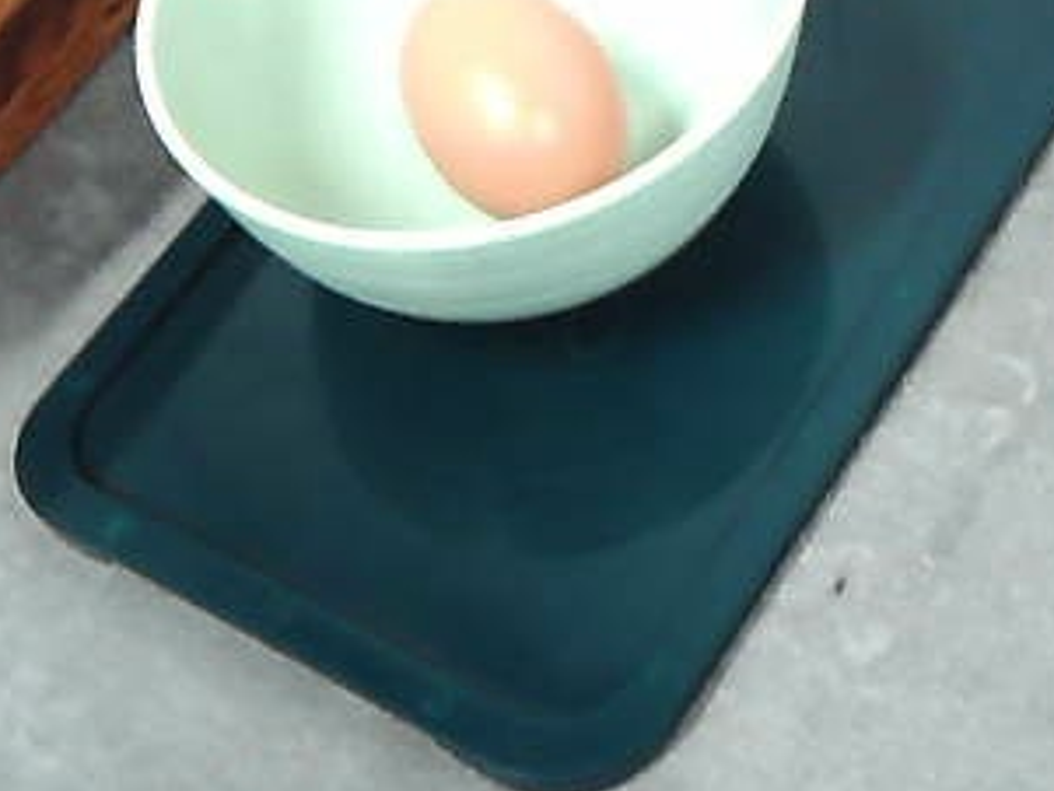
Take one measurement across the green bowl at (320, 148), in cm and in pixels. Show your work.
Actual size ≈ 12.2 cm
Edges: (134, 57), (793, 57)
Apparent size = 793 − 134 = 659 px
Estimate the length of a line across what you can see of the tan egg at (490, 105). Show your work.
Actual size ≈ 4.3 cm
Edges: (420, 145), (600, 43)
Apparent size = √((600 − 420)² + (145 − 43)²) = 207 px
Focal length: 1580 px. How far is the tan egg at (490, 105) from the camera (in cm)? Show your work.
Distance from the camera = focal length × actual size ÷ apparent size = 1580 × 4.3 ÷ 207 = 32.8 cm
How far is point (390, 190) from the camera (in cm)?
34.2
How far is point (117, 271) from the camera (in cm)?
37.1
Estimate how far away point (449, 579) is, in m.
0.32
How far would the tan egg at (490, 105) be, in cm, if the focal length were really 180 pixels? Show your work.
Distance from the camera = focal length × actual size ÷ apparent size = 180 × 4.3 ÷ 207 = 3.7 cm
